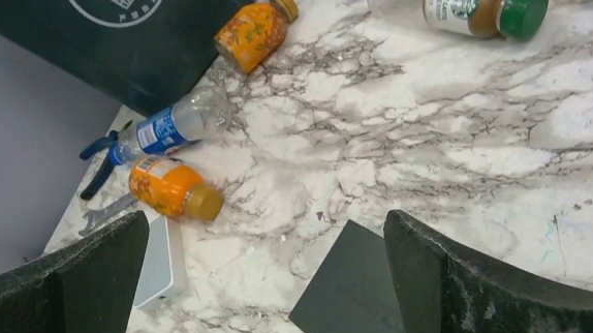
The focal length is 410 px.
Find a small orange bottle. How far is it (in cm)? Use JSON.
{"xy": [169, 186], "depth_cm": 46.7}
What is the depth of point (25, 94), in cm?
67.7
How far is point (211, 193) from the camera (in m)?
0.463
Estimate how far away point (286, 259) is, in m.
0.399
